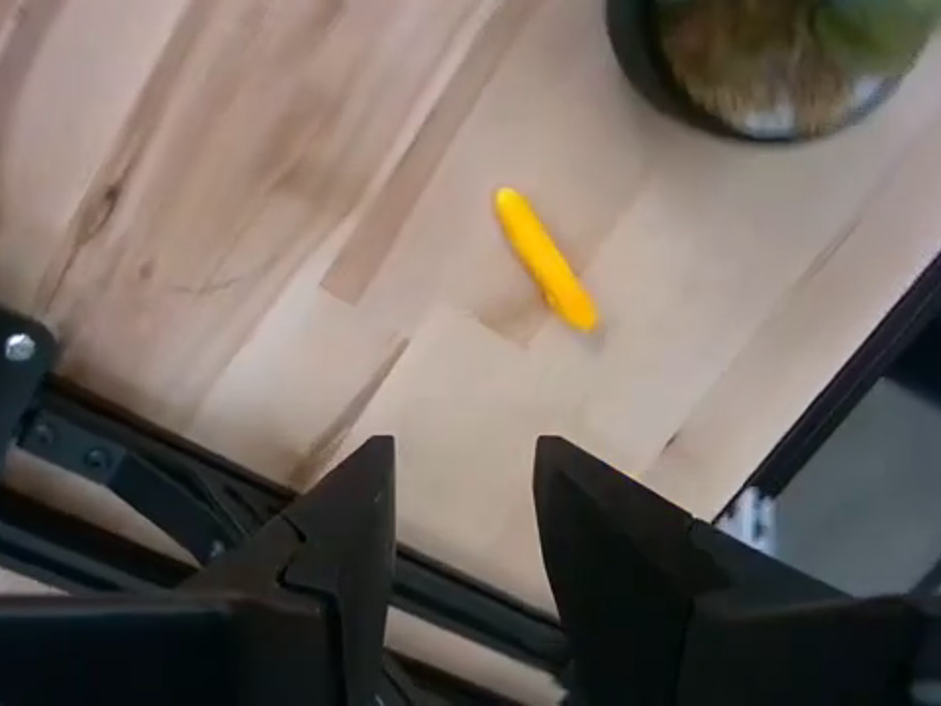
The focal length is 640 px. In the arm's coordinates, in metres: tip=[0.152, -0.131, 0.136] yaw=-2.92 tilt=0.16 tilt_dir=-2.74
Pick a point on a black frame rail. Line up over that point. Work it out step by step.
Black frame rail: at (140, 481)
Spot straight below the gripper: (382, 286)
Offset right in the image ≈ -0.096 m
Offset up in the image ≈ -0.066 m
Image right, in the arm's axes = (cos(yaw), sin(yaw)) = (cos(-2.92), sin(-2.92)) = (-0.976, -0.220)
Image up, in the arm's axes = (-sin(yaw), cos(yaw)) = (0.220, -0.976)
Move = offset right × image right + offset up × image up = -0.096 × (-0.976, -0.220) + (-0.066) × (0.220, -0.976) = (0.079, 0.086) m
Target = tip + move = (0.152, -0.131) + (0.079, 0.086) = (0.231, -0.045) m
Distance to move = √(0.079² + 0.086²) = 0.117 m
Lined up before the move (within 0.02 m)? 0.117 ≥ 0.02, so no
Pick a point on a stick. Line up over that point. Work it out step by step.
Stick: at (545, 257)
Spot straight below the gripper: (382, 286)
Offset right in the image ≈ 0.063 m
Offset up in the image ≈ 0.011 m
Image right, in the arm's axes = (cos(yaw), sin(yaw)) = (cos(-2.92), sin(-2.92)) = (-0.976, -0.220)
Image up, in the arm's axes = (-sin(yaw), cos(yaw)) = (0.220, -0.976)
Move = offset right × image right + offset up × image up = 0.063 × (-0.976, -0.220) + 0.011 × (0.220, -0.976) = (-0.059, -0.025) m
Target = tip + move = (0.152, -0.131) + (-0.059, -0.025) = (0.093, -0.156) m
Distance to move = √((-0.059)² + (-0.025)²) = 0.064 m
Lined up before the move (within 0.02 m)? 0.064 ≥ 0.02, so no
